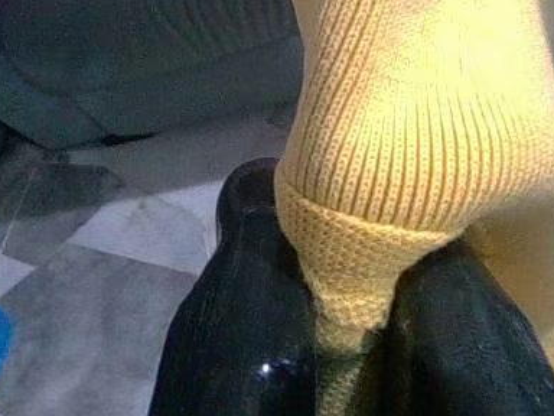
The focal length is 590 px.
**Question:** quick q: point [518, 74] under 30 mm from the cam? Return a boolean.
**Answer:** false

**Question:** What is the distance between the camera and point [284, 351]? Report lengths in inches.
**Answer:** 2 in

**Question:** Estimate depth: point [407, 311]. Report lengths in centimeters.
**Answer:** 6 cm

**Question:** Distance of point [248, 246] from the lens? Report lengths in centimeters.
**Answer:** 7 cm

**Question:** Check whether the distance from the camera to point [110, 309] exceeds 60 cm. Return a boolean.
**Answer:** true

